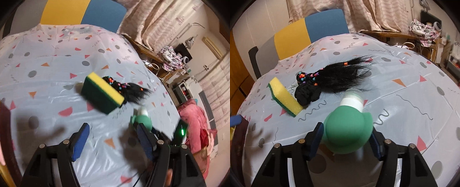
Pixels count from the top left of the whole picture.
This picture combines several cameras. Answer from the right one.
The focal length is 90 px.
Q: How far does the camera sit from the spot at [305, 52]?
A: 53.2 centimeters
Q: How far does the camera sit from the green bottle located at [348, 129]?
A: 8.7 centimeters
Q: How far does the camera sit from the spot at [368, 142]?
A: 10.7 centimeters
Q: How far does the camera sit from the spot at [349, 65]?
A: 16.6 centimeters
Q: How far does the camera sit from the spot at [315, 136]?
A: 8.1 centimeters
